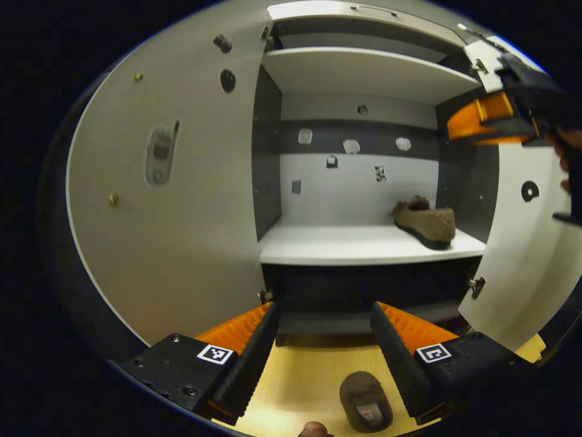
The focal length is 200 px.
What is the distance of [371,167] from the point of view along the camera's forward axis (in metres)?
0.503

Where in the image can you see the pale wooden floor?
(299, 388)

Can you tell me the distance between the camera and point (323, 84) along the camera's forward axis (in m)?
0.399

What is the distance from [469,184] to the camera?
0.310 metres

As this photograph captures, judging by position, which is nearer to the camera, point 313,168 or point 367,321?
point 367,321

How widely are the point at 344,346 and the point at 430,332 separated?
1.364ft

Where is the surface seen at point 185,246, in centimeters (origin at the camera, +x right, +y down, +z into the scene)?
(-9.8, 2.7, 15.8)

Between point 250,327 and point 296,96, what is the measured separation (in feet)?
2.018

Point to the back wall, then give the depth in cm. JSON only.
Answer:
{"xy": [354, 176], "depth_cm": 52.0}

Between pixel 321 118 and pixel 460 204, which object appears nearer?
pixel 460 204

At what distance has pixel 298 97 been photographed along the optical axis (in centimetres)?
47.5

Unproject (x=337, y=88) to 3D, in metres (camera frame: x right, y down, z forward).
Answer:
(0.112, -0.416, 0.420)

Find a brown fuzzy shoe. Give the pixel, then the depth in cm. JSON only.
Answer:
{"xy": [425, 223], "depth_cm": 29.6}

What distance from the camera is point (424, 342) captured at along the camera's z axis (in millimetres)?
66

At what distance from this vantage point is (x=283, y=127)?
20.09 inches

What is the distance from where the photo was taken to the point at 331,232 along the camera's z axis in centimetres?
44.0

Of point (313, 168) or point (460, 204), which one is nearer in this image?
point (460, 204)

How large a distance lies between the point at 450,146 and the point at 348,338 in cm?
66.5

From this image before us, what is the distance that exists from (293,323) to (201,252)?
297mm

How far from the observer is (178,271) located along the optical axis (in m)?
0.145
